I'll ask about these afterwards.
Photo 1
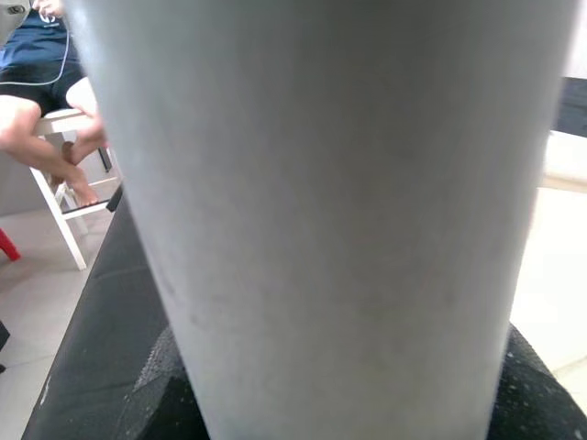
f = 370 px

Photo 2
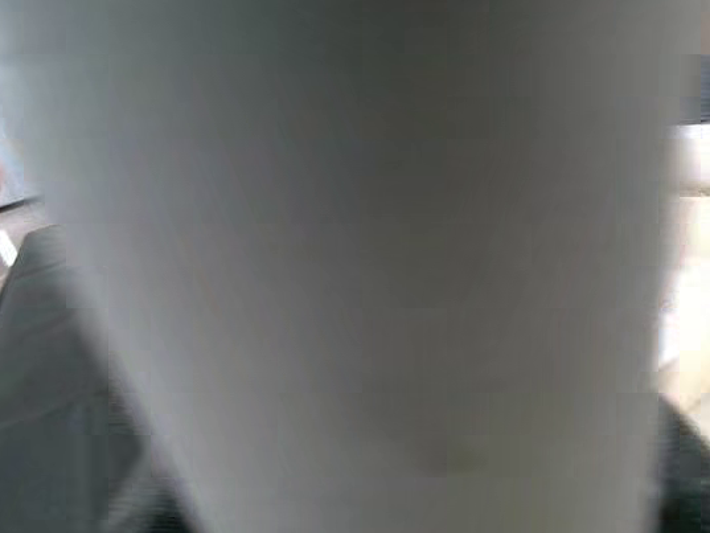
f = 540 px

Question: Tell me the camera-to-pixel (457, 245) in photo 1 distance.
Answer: 4.8 cm

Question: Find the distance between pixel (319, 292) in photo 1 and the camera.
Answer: 5.0 cm

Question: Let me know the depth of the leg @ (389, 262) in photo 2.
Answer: 4.6 cm

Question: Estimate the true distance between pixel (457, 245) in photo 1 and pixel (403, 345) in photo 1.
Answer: 1.7 cm

